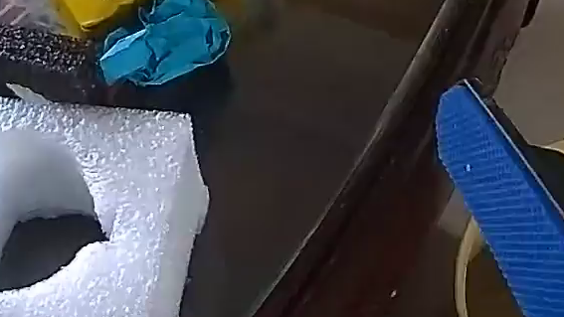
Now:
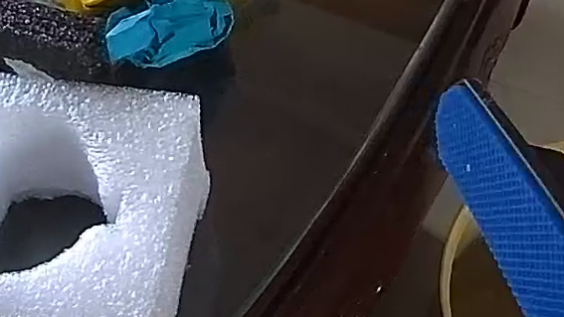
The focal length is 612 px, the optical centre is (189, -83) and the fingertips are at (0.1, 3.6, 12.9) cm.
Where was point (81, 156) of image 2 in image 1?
[77, 176]
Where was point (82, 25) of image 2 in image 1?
[74, 49]
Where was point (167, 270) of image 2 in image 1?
[161, 285]
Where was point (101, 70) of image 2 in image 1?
[97, 90]
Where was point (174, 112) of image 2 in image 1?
[166, 131]
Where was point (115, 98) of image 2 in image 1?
[109, 119]
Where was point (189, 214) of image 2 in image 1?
[185, 229]
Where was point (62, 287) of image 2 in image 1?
[59, 304]
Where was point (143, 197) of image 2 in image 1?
[136, 215]
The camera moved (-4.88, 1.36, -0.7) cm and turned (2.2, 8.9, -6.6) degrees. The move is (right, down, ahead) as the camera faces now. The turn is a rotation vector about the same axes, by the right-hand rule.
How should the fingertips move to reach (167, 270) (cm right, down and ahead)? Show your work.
In image 1: (161, 285)
Lens distortion: too large to triangulate
Depth by eye ~ 14.3 cm
Right of the camera ~ -0.6 cm
Down from the camera ~ 9.4 cm
From the fingertips = (right, down, depth) - fingertips = (-0.6, 9.4, 14.3) - (0.1, 3.6, 12.9) = (-0.7, 5.8, 1.4) cm
Would closing now pinch that exact spot? no
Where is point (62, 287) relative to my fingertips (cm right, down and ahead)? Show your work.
In image 1: (59, 304)
Lens distortion: too large to triangulate
Depth by eye ~ 13.7 cm
Right of the camera ~ -3.3 cm
Down from the camera ~ 9.7 cm
From the fingertips = (right, down, depth) - fingertips = (-3.3, 9.7, 13.7) - (0.1, 3.6, 12.9) = (-3.4, 6.1, 0.8) cm
Would closing now pinch that exact spot? no
